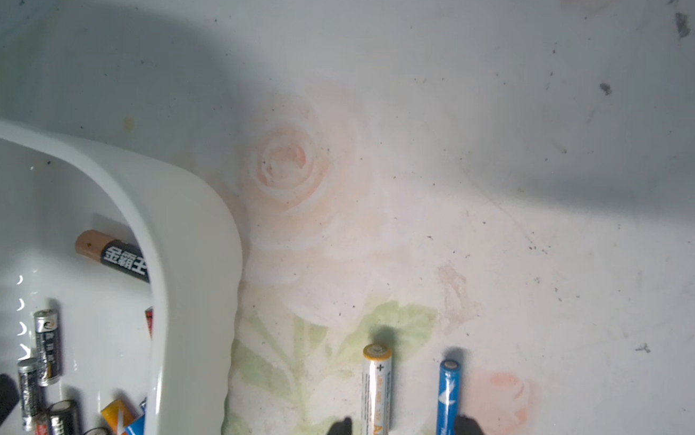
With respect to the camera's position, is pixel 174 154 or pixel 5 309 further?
pixel 5 309

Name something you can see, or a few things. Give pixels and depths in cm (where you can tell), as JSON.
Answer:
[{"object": "white battery", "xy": [377, 397], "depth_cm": 17.2}, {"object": "blue battery", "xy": [449, 408]}]

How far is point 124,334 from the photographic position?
8.95 inches

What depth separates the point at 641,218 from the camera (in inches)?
5.42

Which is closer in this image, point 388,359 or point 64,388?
point 388,359

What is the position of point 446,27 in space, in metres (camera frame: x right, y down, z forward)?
(0.043, -0.076, 0.152)

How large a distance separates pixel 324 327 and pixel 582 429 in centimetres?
13.4

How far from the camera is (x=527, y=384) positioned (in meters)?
0.161

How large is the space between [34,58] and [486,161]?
246 mm

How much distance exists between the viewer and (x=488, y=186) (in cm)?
15.5

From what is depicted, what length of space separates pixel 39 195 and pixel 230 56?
0.472 ft

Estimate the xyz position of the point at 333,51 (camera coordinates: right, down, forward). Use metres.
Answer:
(-0.005, -0.071, 0.168)

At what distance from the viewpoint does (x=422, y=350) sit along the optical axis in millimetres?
175

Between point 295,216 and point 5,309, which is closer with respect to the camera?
point 295,216

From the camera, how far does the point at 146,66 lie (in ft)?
0.654

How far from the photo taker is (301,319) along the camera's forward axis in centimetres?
19.3

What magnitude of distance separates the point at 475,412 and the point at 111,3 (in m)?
0.266

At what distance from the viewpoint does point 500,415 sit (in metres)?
0.167
